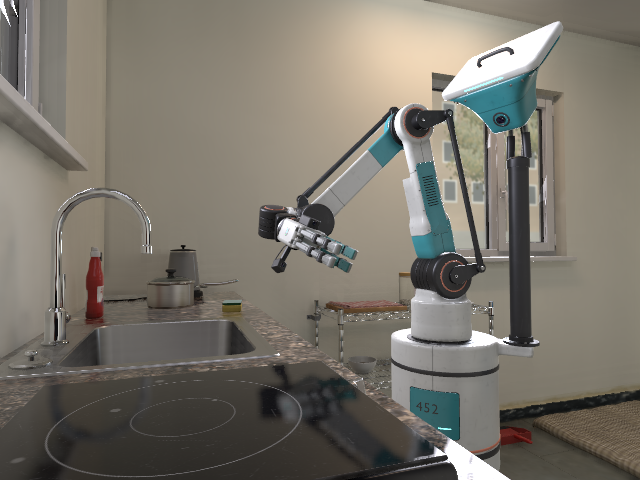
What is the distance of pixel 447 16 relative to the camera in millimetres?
2737

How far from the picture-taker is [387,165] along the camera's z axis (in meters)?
2.569

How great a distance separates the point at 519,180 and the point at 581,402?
2630mm

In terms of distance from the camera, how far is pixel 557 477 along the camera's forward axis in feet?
6.901

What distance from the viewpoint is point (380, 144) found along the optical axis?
115.1 centimetres

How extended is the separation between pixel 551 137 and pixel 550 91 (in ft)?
1.050

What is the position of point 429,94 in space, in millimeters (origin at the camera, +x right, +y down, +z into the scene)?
(689, -915, 2678)

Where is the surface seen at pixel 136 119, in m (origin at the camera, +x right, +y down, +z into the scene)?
(-0.916, -0.602, 2.125)

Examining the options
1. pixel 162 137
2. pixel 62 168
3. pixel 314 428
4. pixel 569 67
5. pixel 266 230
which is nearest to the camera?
pixel 314 428

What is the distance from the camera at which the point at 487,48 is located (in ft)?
9.292

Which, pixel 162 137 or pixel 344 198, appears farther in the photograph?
pixel 162 137

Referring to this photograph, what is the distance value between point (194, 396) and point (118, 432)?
0.092 metres

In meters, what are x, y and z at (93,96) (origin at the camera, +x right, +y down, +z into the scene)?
(-0.945, -0.599, 1.776)

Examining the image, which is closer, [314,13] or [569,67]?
[314,13]

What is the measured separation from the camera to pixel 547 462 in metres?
2.253

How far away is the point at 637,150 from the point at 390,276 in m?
2.316

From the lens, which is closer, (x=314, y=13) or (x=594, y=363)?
(x=314, y=13)

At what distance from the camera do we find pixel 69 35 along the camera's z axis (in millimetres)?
1373

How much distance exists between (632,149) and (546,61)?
1.004 m

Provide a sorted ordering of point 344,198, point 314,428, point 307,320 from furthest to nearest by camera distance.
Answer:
1. point 307,320
2. point 344,198
3. point 314,428

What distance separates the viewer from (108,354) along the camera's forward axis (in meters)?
1.192

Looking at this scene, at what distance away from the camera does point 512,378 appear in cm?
282.6

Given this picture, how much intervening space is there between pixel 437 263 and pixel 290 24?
1869 mm
